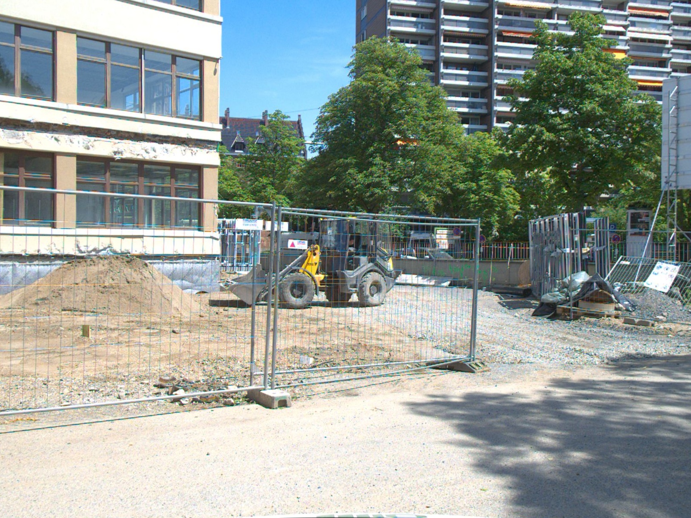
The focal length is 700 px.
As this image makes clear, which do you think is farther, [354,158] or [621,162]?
[354,158]

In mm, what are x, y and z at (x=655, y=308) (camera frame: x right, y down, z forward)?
(7269, 1111, 16473)

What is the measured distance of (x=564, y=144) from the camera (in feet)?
96.5

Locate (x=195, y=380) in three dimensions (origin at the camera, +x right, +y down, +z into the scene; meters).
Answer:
(-1.78, 1.38, 8.23)

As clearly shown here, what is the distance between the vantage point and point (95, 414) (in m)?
6.53

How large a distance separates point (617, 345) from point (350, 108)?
29.3 m

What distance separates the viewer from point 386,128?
139ft

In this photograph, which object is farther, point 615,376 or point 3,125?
point 3,125

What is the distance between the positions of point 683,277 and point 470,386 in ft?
48.6

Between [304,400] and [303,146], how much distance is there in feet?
138

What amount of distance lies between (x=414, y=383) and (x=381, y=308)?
10484mm

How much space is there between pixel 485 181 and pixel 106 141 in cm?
3457

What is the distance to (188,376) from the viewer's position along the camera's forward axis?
28.1 ft

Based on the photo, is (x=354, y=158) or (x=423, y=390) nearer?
(x=423, y=390)

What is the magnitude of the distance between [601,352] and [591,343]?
97 cm

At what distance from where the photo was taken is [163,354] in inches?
400

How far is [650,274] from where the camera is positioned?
2105 cm

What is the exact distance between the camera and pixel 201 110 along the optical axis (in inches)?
1115

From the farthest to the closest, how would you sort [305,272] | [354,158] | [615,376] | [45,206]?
[354,158] > [45,206] > [305,272] > [615,376]

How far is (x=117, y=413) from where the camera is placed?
6632mm

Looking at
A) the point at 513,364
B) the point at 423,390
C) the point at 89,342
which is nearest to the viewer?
the point at 423,390

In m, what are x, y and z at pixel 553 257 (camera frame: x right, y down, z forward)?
(5.74, -0.02, 19.31)

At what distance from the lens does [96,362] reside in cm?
940
